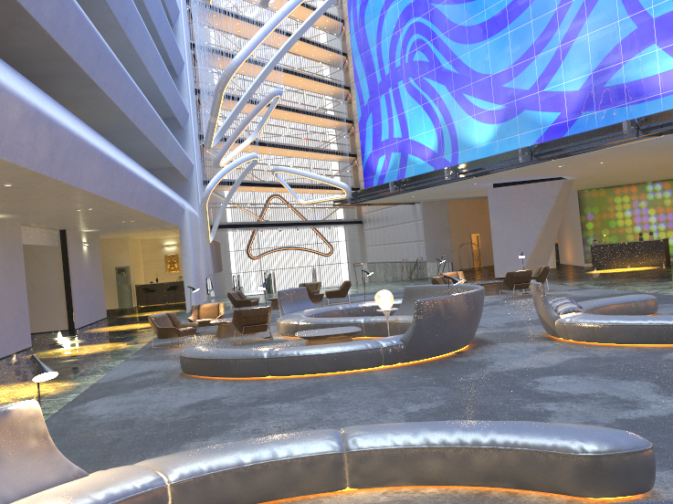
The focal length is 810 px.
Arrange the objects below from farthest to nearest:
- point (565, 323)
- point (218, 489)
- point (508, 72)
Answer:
1. point (508, 72)
2. point (565, 323)
3. point (218, 489)

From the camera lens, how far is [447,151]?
35129mm

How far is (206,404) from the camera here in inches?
416

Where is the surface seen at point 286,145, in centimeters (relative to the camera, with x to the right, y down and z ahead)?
(-333, -702, 5331)

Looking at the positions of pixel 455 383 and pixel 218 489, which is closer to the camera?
pixel 218 489

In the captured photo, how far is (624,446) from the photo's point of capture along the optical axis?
5.50 meters

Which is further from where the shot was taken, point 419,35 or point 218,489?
point 419,35

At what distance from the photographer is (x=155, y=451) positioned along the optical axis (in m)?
8.09

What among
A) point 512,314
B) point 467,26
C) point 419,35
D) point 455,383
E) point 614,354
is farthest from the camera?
point 419,35

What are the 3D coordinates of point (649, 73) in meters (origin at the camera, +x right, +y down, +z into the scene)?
(9.22, -5.26, 24.30)

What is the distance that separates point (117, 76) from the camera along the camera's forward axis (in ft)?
62.6

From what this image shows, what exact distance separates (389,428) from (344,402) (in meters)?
3.56

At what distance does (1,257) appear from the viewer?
19.9 metres

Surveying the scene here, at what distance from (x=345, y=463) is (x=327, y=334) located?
8195 mm

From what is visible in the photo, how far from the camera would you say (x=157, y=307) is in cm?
3755

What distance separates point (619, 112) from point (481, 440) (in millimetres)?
21846

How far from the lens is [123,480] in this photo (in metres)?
5.50

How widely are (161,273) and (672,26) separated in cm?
2919

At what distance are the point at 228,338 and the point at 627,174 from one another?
22533 millimetres

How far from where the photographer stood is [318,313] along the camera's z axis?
2019cm

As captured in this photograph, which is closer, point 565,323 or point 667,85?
point 565,323

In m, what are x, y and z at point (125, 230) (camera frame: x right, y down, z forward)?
(-8.49, -0.86, 32.23)

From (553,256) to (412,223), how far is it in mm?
11696
